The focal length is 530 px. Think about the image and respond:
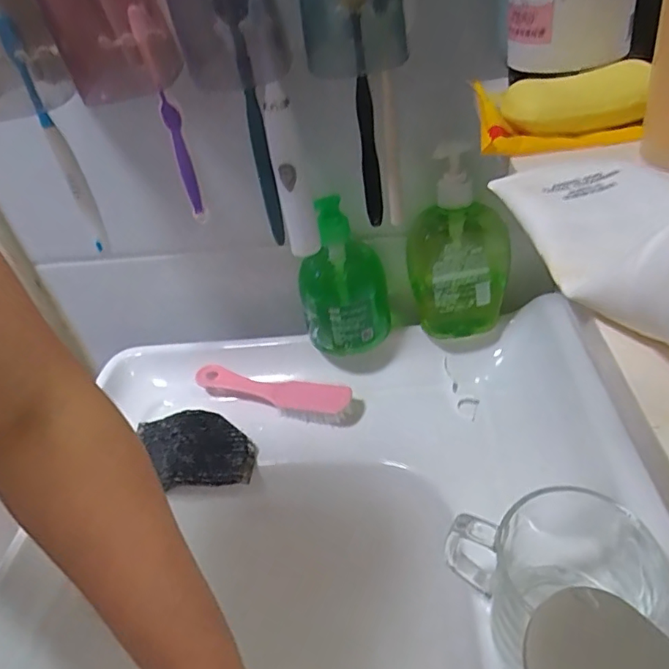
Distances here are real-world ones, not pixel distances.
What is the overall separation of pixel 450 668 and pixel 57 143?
1.650ft

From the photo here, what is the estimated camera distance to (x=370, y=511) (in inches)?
18.36

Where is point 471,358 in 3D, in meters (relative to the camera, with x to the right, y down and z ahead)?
(0.137, 0.024, 0.528)

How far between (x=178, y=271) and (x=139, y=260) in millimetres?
41

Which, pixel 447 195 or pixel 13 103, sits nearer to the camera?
pixel 13 103

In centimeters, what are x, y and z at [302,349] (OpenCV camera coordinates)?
(-3.3, 1.5, 55.7)

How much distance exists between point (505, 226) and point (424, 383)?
0.552ft

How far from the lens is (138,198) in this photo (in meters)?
0.533

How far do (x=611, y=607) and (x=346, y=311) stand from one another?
1.128 feet

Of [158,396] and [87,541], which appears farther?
[158,396]

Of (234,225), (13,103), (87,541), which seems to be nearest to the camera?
(87,541)

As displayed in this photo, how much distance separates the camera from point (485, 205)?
45.5cm

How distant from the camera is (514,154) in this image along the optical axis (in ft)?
0.840

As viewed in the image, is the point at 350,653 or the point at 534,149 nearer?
the point at 534,149

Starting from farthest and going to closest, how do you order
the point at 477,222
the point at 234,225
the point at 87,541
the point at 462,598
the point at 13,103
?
the point at 234,225 → the point at 477,222 → the point at 462,598 → the point at 13,103 → the point at 87,541

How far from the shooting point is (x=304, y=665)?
44.6cm

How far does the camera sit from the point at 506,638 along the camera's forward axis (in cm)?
35.3

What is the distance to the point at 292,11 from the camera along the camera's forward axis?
0.326 meters

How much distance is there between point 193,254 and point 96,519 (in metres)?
0.326

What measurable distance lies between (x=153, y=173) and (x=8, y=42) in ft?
0.549

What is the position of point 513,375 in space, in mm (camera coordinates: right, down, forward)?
(168, 38, 491)

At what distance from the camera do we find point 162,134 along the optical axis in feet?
1.586

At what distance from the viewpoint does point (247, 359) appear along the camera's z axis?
56.4 centimetres
